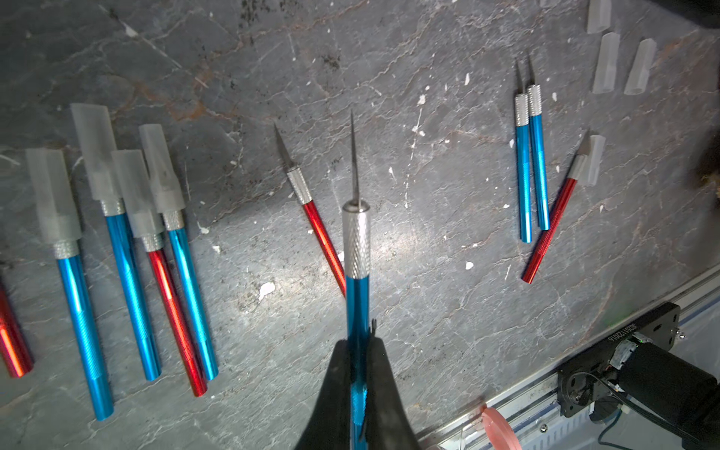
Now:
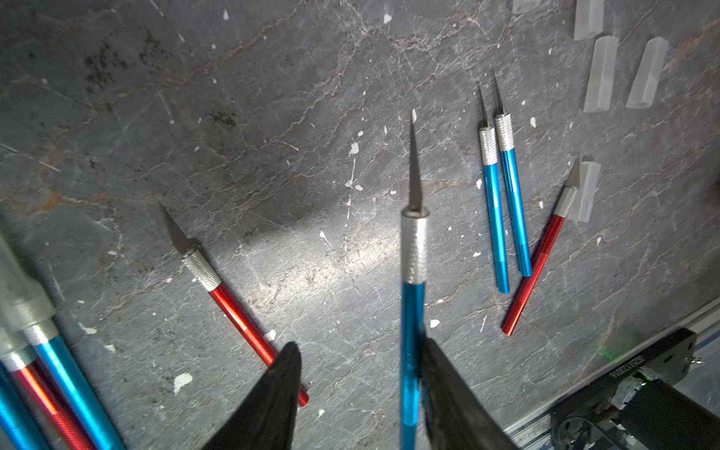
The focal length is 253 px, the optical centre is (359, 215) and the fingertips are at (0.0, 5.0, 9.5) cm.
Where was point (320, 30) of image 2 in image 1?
[407, 2]
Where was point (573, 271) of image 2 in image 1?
[581, 233]
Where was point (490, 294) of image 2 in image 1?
[515, 245]
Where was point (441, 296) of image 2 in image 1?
[476, 241]
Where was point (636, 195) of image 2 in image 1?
[631, 172]
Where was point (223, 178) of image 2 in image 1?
[324, 110]
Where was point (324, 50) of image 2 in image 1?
[408, 17]
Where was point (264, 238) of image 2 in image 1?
[347, 166]
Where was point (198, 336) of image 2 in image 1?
[286, 248]
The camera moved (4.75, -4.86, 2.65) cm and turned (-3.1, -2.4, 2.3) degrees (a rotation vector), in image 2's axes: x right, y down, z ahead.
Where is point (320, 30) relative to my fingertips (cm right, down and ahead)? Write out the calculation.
Match in image 1: (407, 2)
Lens distortion: small
Corrected for the turn = (407, 2) rotated by (3.1, 2.4, -2.3) degrees = (411, -27)
Disparity in x = 411 - 320 = 91 px
Pixels from centre = 411 - 359 = 52 px
Depth = (focal length · move right - pixels from centre · move ahead) / disparity = (253 · 4.75 - 52 · 2.65) / 91 = (1201.75 - 137.8) / 91 = 1063.95 / 91 = 11.7 cm
Right of the camera ≈ -1.8 cm
Down from the camera ≈ -8.0 cm
Offset = (right, down, depth) - fingertips = (-1.8, -8.0, 11.7) - (0.0, 5.0, 9.5) = (-1.8, -13.0, 2.2) cm
Is that point where the fingertips would close? no
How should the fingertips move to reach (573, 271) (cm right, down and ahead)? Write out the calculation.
Match in image 1: (581, 233)
Lens distortion: small
Corrected for the turn = (581, 233) rotated by (3.1, 2.4, -2.3) degrees = (600, 210)
Disparity in y = 210 - 271 = -61 px
Pixels from centre = 210 - 215 = -5 px
Depth = (focal length · move down - pixels from centre · move ahead) / disparity = (253 · (-4.86) - (-5) · 2.65) / (-61) = (-1229.58 - (-13.25)) / (-61) = -1216.33 / (-61) = 19.9 cm
Right of the camera ≈ 16.9 cm
Down from the camera ≈ 4.2 cm
Offset = (right, down, depth) - fingertips = (16.9, 4.2, 19.9) - (0.0, 5.0, 9.5) = (16.9, -0.8, 10.4) cm
Is that point where the fingertips would close? no
